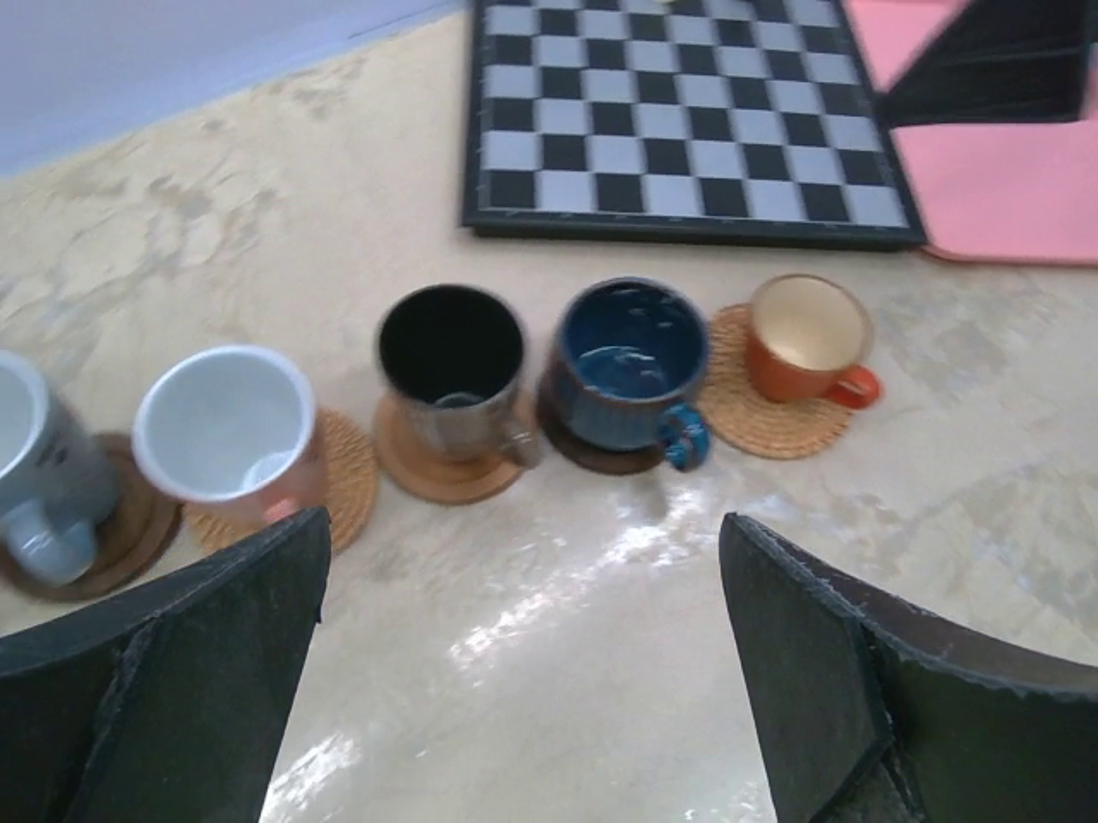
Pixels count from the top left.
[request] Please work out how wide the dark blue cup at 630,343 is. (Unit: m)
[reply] approximately 0.074 metres
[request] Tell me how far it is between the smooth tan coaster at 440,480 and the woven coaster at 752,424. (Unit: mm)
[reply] approximately 182 millimetres
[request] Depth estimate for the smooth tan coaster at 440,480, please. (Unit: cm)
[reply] approximately 35.7 centimetres
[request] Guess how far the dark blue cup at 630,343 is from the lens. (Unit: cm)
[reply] approximately 38.5 centimetres
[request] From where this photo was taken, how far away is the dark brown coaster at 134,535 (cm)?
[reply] approximately 33.1 centimetres
